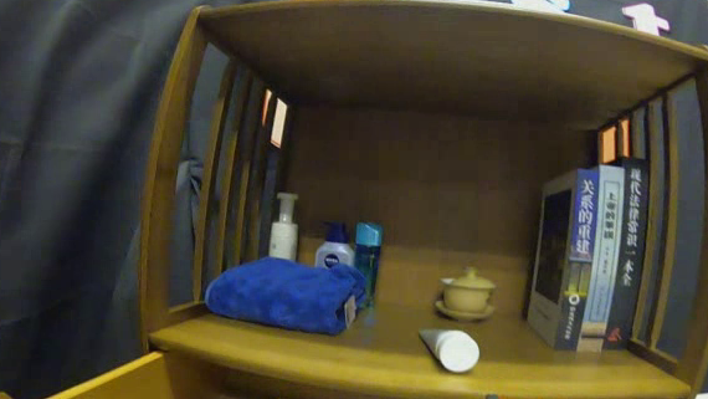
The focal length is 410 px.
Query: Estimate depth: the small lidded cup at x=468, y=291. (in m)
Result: 0.556m
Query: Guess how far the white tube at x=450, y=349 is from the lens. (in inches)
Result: 13.1in
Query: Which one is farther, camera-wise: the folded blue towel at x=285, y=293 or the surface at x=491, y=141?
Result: The surface at x=491, y=141
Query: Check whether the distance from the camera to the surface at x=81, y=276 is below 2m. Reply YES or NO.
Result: YES
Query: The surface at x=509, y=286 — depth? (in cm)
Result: 63.8cm
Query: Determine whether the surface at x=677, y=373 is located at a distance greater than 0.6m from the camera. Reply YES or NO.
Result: NO
